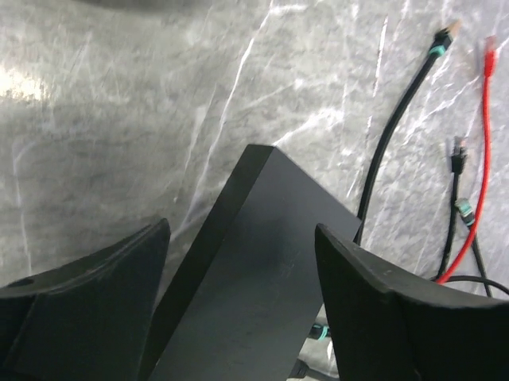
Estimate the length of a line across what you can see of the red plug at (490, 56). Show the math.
Physical size: about 4.7 cm
Endpoints: (490, 36), (490, 76)
Size in the image = 76 - 36 = 40 px
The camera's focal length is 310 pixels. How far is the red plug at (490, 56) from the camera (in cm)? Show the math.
Distance = focal length * physical size / size in the image = 310 * 4.7 / 40 = 36.4 cm
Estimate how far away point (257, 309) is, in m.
0.178
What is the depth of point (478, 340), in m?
0.046
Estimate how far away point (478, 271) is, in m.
0.461
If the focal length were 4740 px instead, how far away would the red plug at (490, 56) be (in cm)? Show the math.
Distance = focal length * physical size / size in the image = 4740 * 4.7 / 40 = 557.0 cm
